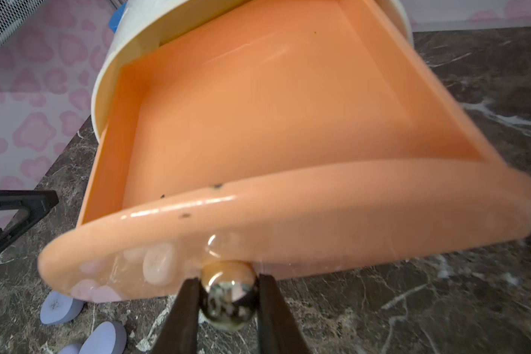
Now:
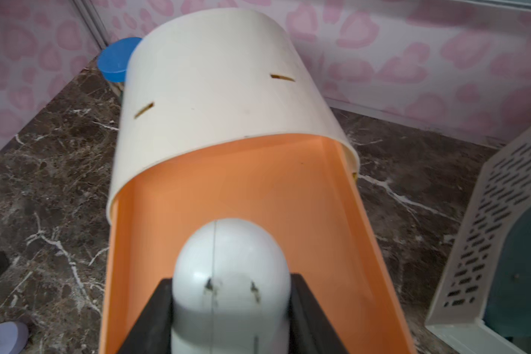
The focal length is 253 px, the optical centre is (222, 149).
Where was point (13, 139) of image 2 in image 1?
[75, 135]
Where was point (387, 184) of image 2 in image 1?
[484, 105]
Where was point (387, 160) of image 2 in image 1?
[481, 76]
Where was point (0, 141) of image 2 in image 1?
[67, 139]
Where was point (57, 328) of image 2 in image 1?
hidden
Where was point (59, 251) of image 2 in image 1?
hidden
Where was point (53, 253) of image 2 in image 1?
hidden
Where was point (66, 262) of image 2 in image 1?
hidden
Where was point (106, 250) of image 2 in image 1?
hidden
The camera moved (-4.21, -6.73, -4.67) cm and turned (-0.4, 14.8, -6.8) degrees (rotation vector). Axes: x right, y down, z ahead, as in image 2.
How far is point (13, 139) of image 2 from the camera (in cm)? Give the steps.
Match in image 1: (75, 135)
Lens distortion: small
Corrected for the turn = (75, 135) rotated by (0.4, -14.8, 6.8) degrees = (-27, 104)
Parallax in x = -27 − 13 = -40 px
Pixels from centre = -27 − 222 = -249 px
Depth = (focal length × move right − pixels from centre × move ahead) / parallax = (253 × (-4.21) − (-249) × (-4.67)) / (-40) = (-1065.13 − 1162.83) / (-40) = -2227.96 / (-40) = 55.7 cm
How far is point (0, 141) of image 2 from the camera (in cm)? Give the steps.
Match in image 1: (67, 139)
Lens distortion: small
Corrected for the turn = (67, 139) rotated by (0.4, -14.8, 6.8) degrees = (-39, 108)
Parallax in x = -39 − 0 = -39 px
Pixels from centre = -39 − 222 = -261 px
Depth = (focal length × move right − pixels from centre × move ahead) / parallax = (253 × (-4.21) − (-261) × (-4.67)) / (-39) = (-1065.13 − 1218.87) / (-39) = -2284 / (-39) = 58.6 cm
